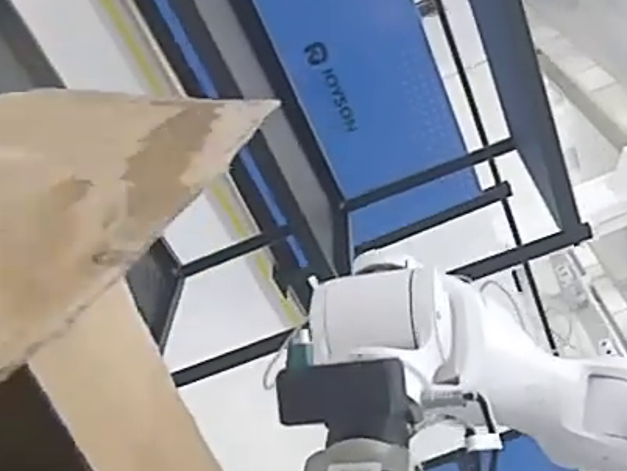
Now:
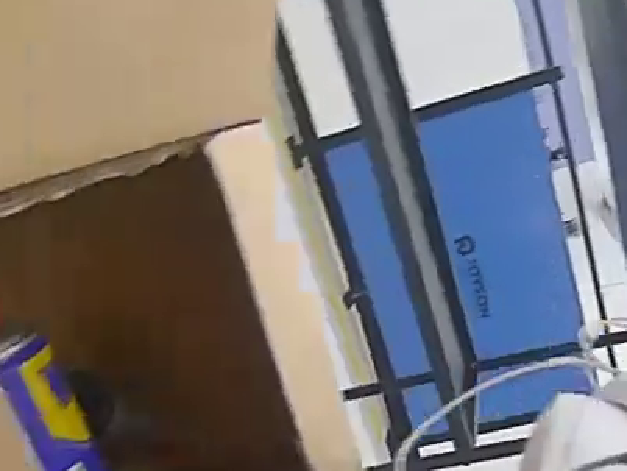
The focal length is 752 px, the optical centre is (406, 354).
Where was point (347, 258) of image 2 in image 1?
[188, 84]
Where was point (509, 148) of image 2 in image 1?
out of view
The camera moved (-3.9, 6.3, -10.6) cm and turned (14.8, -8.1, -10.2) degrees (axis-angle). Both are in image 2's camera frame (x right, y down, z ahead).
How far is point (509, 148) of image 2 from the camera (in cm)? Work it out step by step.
Match in image 1: out of view, so can't triangulate
Depth ~ 306.7 cm
